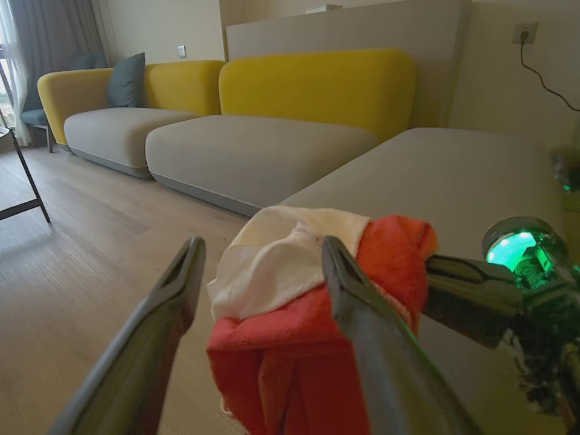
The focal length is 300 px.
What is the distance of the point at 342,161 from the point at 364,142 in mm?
199

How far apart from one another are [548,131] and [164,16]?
2691 millimetres

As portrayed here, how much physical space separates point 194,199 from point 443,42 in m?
1.36

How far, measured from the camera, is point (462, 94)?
152.5 centimetres

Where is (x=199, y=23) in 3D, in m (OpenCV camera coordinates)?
(-0.676, -1.456, 2.108)

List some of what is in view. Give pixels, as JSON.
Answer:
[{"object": "garment", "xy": [281, 338]}]

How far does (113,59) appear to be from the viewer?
2.90 meters

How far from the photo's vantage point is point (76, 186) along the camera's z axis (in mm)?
1731

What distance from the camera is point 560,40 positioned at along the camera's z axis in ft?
4.10

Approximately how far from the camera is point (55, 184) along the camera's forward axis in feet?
5.76

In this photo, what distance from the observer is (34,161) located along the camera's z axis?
86.41 inches

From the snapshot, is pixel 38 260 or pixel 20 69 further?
pixel 20 69

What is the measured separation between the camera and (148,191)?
1635 mm

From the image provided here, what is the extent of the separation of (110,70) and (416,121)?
240.6 cm

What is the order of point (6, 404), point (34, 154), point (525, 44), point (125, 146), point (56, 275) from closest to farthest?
point (6, 404)
point (56, 275)
point (525, 44)
point (125, 146)
point (34, 154)

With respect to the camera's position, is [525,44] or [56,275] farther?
[525,44]

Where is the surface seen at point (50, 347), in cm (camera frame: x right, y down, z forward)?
(-64.8, 35.2, 75.5)

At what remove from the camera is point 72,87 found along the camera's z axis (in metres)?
2.16
